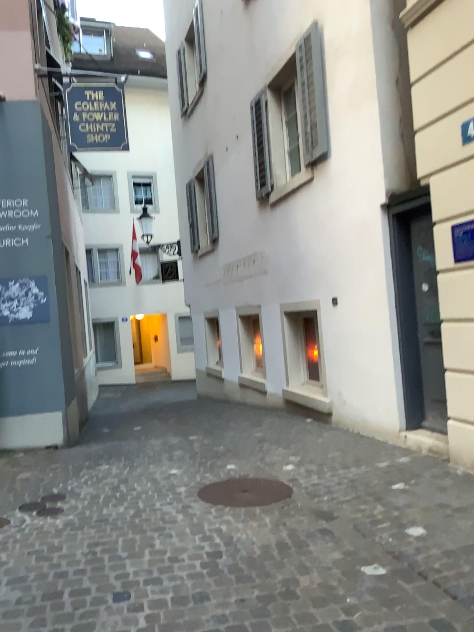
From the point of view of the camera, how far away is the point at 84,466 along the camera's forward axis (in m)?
4.61

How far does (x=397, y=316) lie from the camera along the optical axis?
474 cm

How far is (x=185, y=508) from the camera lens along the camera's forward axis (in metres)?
3.44

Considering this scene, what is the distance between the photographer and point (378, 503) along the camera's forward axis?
3338 millimetres

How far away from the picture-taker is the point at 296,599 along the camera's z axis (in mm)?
2295

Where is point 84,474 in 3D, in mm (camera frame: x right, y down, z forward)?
(-1265, 1372, 4352)

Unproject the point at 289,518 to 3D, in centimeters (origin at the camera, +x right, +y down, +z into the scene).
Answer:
(33, 129, 322)

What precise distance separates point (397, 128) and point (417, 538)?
321 centimetres

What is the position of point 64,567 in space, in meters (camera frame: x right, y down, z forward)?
(-0.86, 1.30, 2.63)

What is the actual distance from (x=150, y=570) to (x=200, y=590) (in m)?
0.32

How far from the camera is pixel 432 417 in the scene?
4574 mm

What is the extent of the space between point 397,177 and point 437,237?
791mm

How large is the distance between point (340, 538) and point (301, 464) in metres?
1.54

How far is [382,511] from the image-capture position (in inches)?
126

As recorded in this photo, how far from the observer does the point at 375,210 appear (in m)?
4.83

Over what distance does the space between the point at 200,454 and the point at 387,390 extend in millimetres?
1860

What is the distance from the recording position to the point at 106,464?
468 centimetres

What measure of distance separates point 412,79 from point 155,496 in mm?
3765
